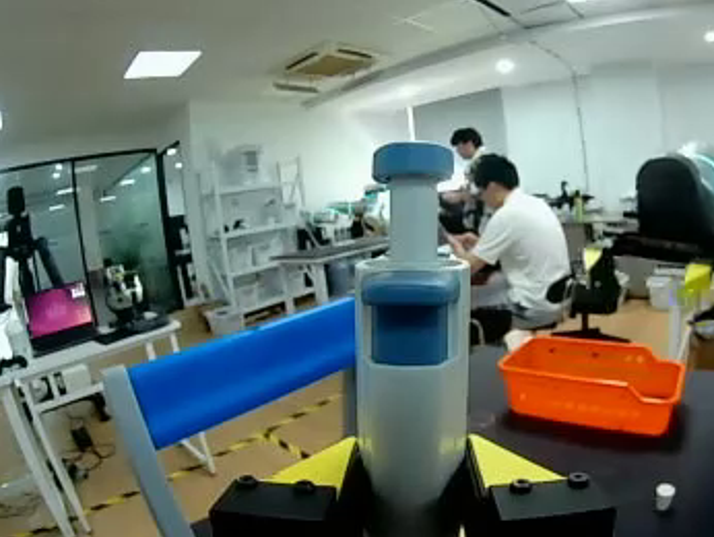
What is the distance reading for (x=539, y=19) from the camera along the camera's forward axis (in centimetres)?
323.1

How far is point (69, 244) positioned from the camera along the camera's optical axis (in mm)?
4689

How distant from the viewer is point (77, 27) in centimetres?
221.7

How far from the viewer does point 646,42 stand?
3.290m

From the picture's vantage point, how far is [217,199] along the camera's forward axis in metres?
4.463

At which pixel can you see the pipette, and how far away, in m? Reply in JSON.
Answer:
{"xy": [411, 381], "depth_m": 0.081}

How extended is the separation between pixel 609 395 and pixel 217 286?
188.94 inches

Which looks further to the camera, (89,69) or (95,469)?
(89,69)

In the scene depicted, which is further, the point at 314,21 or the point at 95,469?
the point at 314,21

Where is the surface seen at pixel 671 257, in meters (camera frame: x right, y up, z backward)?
(0.304, 0.012, -0.347)

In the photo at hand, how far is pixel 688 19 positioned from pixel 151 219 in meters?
6.576

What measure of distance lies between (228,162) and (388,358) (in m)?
5.143

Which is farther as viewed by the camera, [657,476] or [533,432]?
[533,432]

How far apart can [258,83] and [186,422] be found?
16.025 ft

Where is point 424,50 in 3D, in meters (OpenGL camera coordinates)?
(0.654, 2.294, -4.165)

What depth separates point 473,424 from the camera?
656 mm

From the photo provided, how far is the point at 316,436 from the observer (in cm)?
213.7

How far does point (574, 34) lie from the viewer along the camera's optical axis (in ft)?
10.856
